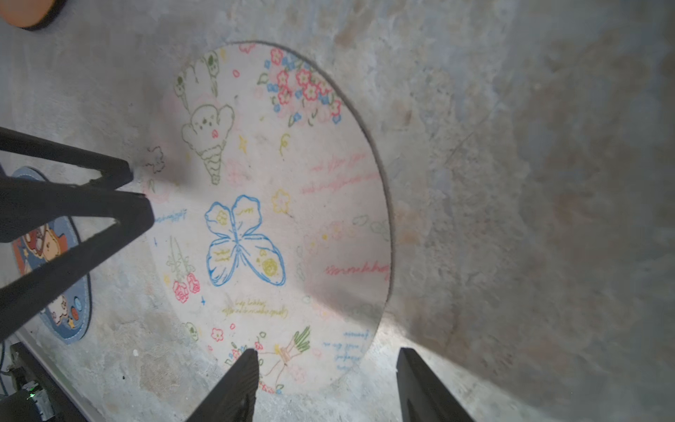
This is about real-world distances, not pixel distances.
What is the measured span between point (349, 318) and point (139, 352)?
214 mm

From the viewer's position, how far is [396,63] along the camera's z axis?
9.1 cm

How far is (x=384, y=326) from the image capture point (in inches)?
4.37

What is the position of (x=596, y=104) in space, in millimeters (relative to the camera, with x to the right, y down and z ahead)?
(81, -33, 71)

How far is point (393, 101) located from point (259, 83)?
6.7 cm

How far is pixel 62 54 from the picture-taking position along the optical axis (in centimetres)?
18.5

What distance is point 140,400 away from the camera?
0.745 feet

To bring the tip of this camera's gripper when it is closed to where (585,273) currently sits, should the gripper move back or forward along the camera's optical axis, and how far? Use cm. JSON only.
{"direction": "back", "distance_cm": 1.7}

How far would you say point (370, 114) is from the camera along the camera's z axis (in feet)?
0.323

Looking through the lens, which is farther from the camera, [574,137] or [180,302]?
[180,302]

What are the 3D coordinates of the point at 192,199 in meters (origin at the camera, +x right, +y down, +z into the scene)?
(-0.087, -0.013, 0.151)

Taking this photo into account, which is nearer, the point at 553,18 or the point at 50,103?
the point at 553,18

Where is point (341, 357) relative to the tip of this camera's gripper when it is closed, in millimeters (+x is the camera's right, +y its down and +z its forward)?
(6, 15, 29)

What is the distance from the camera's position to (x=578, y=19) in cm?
7.0

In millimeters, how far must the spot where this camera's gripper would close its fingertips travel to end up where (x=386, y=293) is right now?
35

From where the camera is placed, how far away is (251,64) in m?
0.118

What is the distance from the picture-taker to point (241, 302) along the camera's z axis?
0.485 ft

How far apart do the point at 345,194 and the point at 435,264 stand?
0.047 meters

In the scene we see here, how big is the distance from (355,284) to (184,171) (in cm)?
12.5

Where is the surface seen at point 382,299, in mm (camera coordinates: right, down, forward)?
(25, 33, 109)

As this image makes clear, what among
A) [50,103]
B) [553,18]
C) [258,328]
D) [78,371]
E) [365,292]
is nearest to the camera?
[553,18]

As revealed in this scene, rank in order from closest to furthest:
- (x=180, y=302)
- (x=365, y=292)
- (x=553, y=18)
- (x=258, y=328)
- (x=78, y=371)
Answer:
(x=553, y=18) → (x=365, y=292) → (x=258, y=328) → (x=180, y=302) → (x=78, y=371)

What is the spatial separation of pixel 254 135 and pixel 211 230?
6.4 centimetres

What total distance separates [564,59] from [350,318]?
119 millimetres

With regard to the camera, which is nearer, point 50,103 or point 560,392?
point 560,392

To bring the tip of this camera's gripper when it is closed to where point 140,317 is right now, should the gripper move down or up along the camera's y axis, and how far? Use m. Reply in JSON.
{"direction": "down", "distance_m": 0.025}

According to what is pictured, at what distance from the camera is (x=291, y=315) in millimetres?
133
